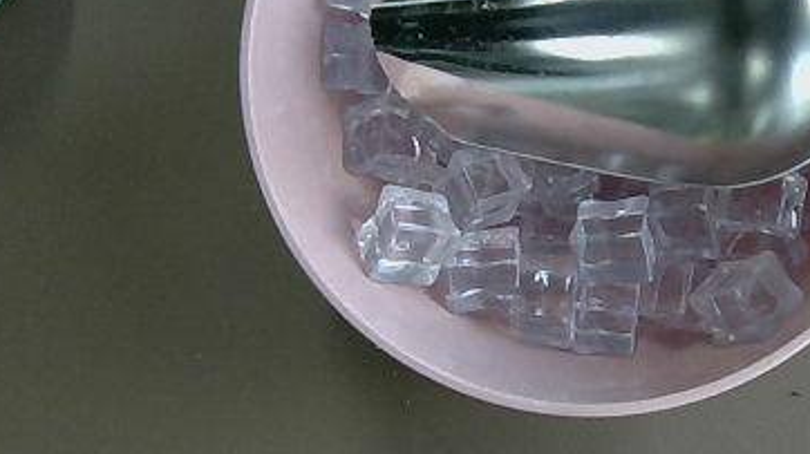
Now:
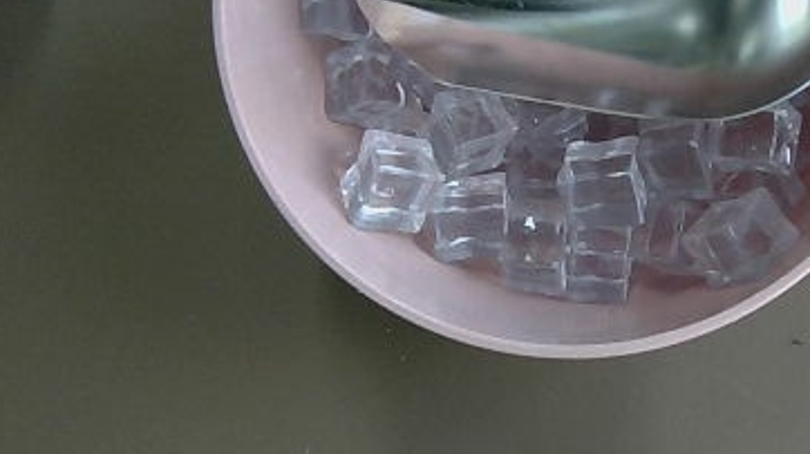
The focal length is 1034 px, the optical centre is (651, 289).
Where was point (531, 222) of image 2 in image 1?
[542, 276]
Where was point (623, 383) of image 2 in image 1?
[623, 431]
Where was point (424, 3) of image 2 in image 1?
[446, 66]
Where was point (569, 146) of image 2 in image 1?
[581, 204]
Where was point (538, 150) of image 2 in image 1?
[550, 207]
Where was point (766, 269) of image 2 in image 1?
[771, 330]
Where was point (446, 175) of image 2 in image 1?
[461, 230]
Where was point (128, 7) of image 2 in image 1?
[145, 49]
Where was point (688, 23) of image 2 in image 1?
[702, 95]
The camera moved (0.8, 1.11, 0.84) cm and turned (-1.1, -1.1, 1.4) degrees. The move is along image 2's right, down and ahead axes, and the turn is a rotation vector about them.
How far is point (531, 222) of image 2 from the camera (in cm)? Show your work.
Match in image 1: (542, 276)
Lens distortion: small
Corrected for the turn = (542, 276) rotated by (1.1, 1.1, -1.4) degrees = (561, 259)
Disparity in y = 259 − 222 = 37 px
Pixels from centre = 259 − 289 = -30 px
Depth = (focal length × move down − pixels from centre × move ahead) / disparity = (1034 × 1.11 − (-30) × 0.84) / 37 = (1147.74 − (-25.2)) / 37 = 1172.94 / 37 = 31.7 cm
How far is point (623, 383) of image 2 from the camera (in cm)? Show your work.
Match in image 1: (623, 431)
Lens distortion: small
Corrected for the turn = (623, 431) rotated by (1.1, 1.1, -1.4) degrees = (646, 411)
Disparity in y = 411 − 383 = 28 px
Pixels from centre = 411 − 289 = 122 px
Depth = (focal length × move down − pixels from centre × move ahead) / disparity = (1034 × 1.11 − 122 × 0.84) / 28 = (1147.74 − 102.48) / 28 = 1045.26 / 28 = 37.3 cm
